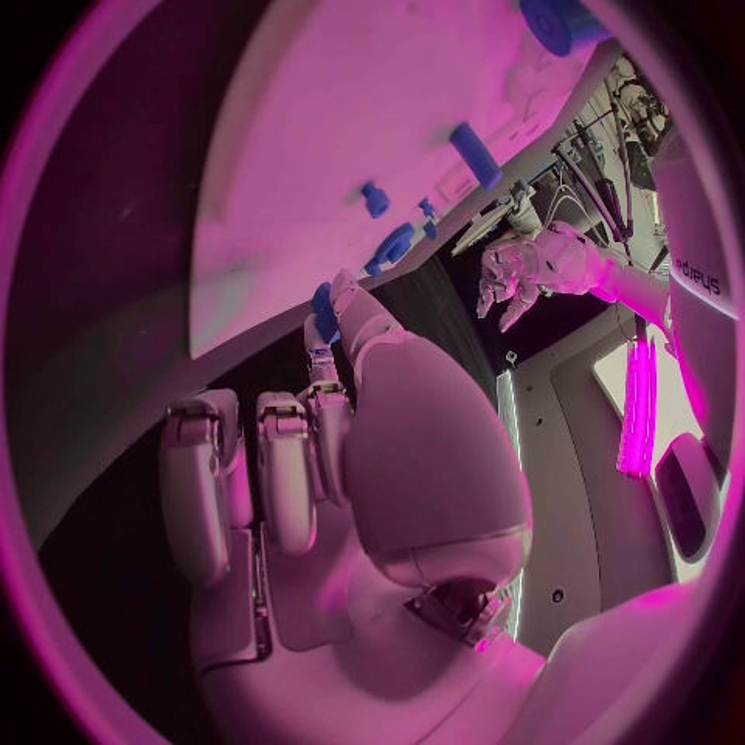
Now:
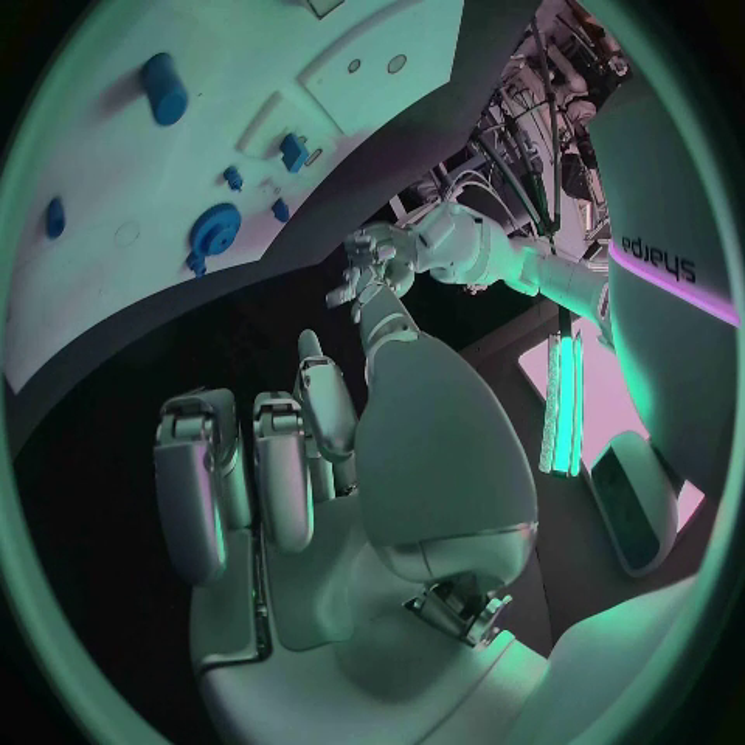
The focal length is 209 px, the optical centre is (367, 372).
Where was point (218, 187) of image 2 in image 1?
[413, 212]
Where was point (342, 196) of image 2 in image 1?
[458, 214]
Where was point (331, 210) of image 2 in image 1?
[447, 226]
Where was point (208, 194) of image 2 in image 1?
[405, 217]
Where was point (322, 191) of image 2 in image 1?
[451, 213]
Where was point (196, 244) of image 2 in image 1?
[383, 254]
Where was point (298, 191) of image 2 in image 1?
[441, 215]
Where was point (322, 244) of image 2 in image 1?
[427, 253]
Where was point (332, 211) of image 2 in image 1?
[447, 226]
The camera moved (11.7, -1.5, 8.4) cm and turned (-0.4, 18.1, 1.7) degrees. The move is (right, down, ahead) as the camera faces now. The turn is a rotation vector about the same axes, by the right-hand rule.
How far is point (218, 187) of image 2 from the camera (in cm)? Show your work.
Same point in image 1: (413, 212)
Lens distortion: too large to triangulate
Depth by eye: about 13.3 cm
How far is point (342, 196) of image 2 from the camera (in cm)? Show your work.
Same point in image 1: (458, 214)
Lens distortion: too large to triangulate
Depth by eye: about 36.2 cm
